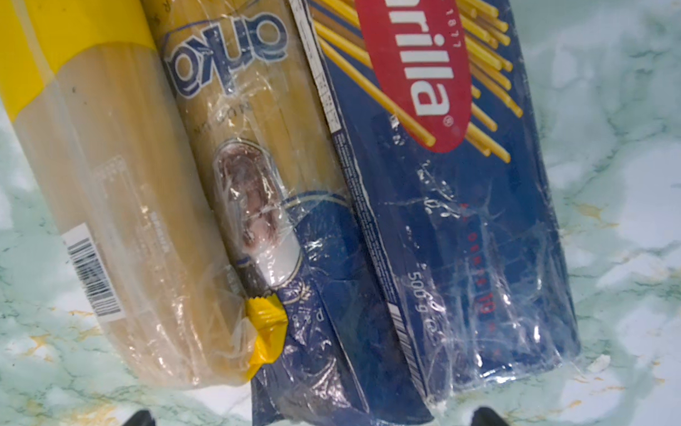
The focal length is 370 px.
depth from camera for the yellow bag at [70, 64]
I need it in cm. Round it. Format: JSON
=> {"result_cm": 12}
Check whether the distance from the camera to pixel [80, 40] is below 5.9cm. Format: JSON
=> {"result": false}
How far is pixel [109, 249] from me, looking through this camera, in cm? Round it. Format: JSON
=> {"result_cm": 13}
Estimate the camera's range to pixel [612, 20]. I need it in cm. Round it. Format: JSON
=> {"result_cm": 17}
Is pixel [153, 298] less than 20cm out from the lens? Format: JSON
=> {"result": true}
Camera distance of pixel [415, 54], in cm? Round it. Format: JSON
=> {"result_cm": 13}
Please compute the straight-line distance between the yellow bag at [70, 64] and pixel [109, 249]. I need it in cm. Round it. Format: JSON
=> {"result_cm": 6}
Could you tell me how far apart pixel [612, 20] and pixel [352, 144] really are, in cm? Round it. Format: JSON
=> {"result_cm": 12}
